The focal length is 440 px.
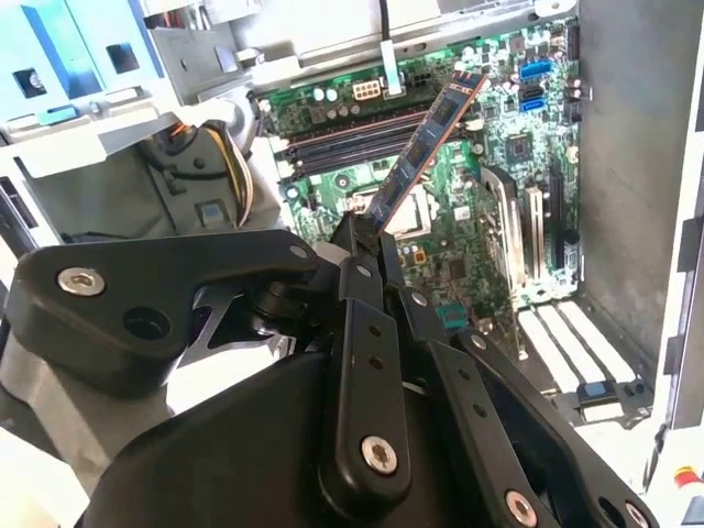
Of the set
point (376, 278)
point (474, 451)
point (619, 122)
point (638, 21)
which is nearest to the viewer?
point (474, 451)

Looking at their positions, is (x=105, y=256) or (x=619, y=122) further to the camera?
(x=619, y=122)

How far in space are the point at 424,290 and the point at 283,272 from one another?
320 millimetres

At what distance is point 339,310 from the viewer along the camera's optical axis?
0.328ft

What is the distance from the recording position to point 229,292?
3.76 inches

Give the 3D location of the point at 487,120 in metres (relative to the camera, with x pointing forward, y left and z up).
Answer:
(0.342, -0.108, 0.113)

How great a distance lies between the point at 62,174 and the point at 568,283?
16.19 inches

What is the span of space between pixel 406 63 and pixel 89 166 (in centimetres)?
23.0

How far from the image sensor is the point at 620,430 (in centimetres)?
28.9

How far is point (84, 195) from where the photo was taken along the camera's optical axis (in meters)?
0.258

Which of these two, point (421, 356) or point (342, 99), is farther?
point (342, 99)

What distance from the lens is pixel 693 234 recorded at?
222 millimetres

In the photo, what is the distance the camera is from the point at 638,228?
0.302 m

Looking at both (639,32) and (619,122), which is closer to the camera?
(639,32)

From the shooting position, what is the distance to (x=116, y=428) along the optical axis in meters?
0.062

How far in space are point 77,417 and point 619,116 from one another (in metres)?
0.342

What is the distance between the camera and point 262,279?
0.335 ft

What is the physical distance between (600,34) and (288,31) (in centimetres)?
22.0

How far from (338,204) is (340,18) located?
142 mm

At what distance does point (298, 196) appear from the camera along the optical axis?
0.369 metres

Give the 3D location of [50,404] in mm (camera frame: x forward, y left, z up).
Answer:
(65, 46, -21)

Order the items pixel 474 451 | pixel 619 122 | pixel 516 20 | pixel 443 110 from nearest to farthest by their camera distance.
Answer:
1. pixel 474 451
2. pixel 443 110
3. pixel 619 122
4. pixel 516 20

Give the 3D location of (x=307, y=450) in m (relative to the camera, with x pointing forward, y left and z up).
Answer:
(0.066, 0.007, -0.029)
